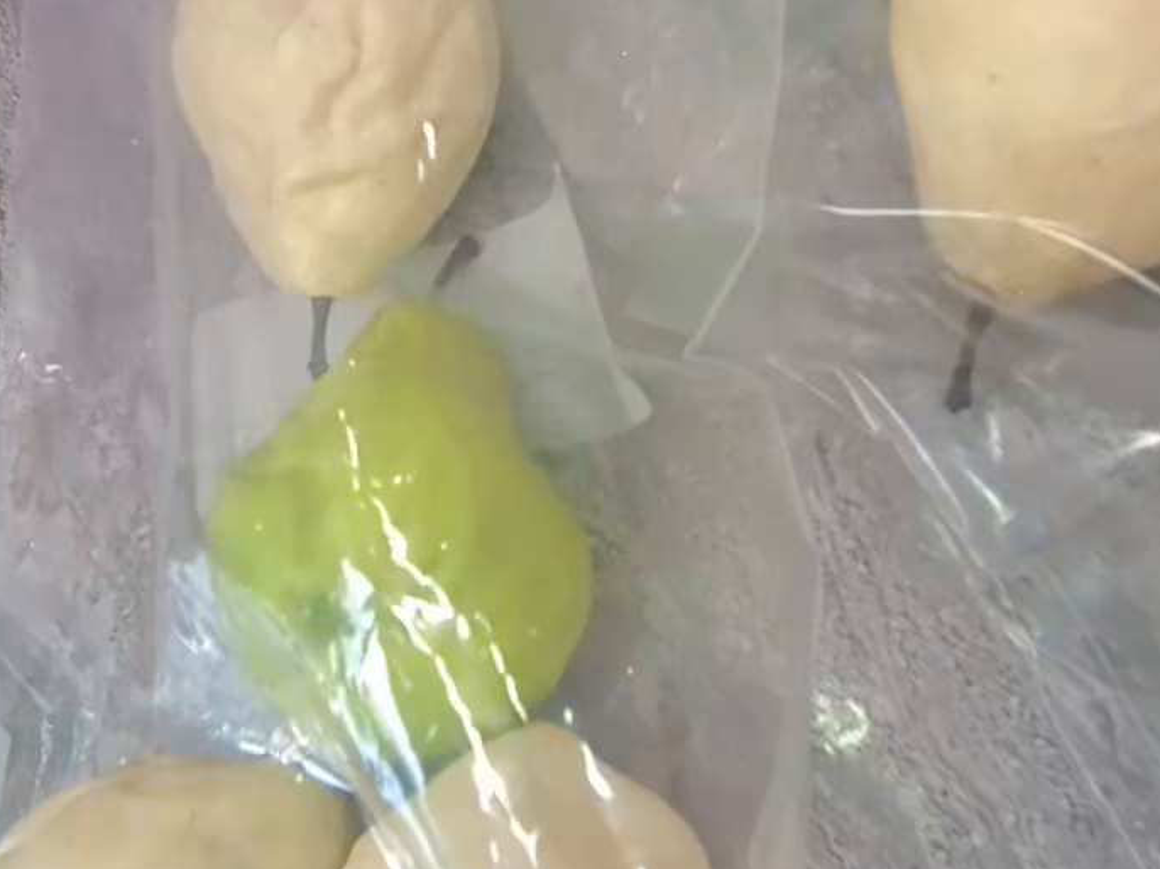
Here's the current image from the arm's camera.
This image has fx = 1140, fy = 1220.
Q1. Where along the depth axis is the green pear seen at (399,541), counting from the camera, in inches? Reply in plain English.
A1. Estimated at 8.0 inches.

Q2. What's the minimum gripper opening that fits around the green pear seen at (399,541), in inches? Reply in plain English.
A2. Around 2.7 inches across.

